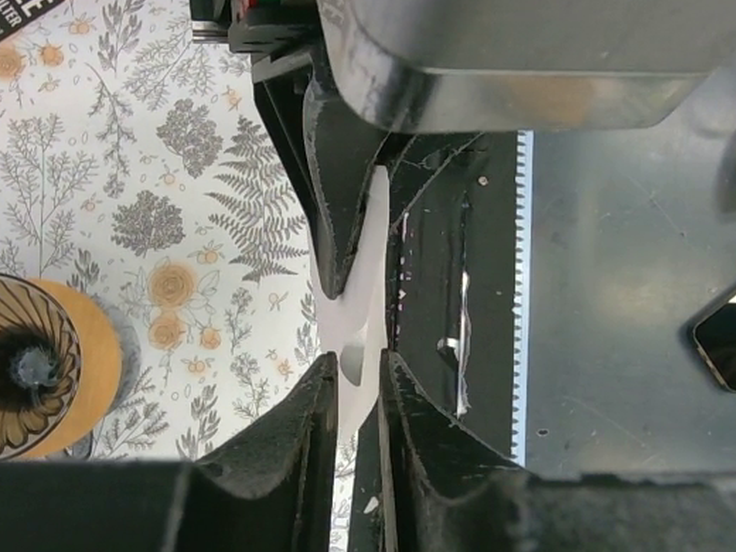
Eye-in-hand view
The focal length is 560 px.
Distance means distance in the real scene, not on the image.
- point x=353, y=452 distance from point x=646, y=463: 28.4 centimeters
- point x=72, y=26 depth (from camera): 51.2 centimeters
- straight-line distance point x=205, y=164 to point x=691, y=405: 52.3 centimeters
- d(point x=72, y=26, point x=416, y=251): 38.0 centimeters
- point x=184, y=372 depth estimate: 47.6 centimeters
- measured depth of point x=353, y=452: 49.0 centimeters
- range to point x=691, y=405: 54.3 centimeters
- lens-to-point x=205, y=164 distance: 51.0 centimeters
